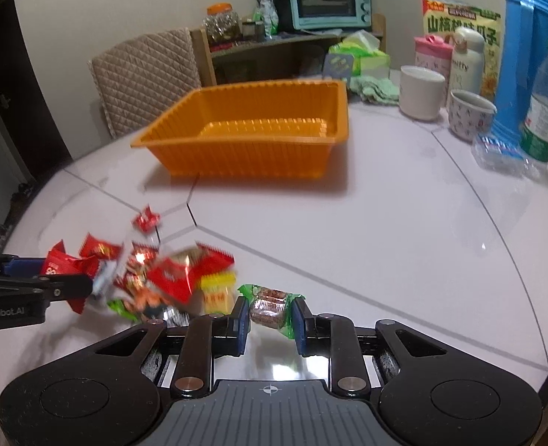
[INFO] the point at [182, 294] to the green-wrapped candy @ [271, 307] dist: 10cm
[INFO] closer: the green-wrapped candy @ [271, 307] or the point at [37, 151]: The green-wrapped candy @ [271, 307]
[INFO] proximity winner the point at [215, 196] vs the point at [391, 272]: The point at [391, 272]
[INFO] the point at [182, 294] camera range: 20cm
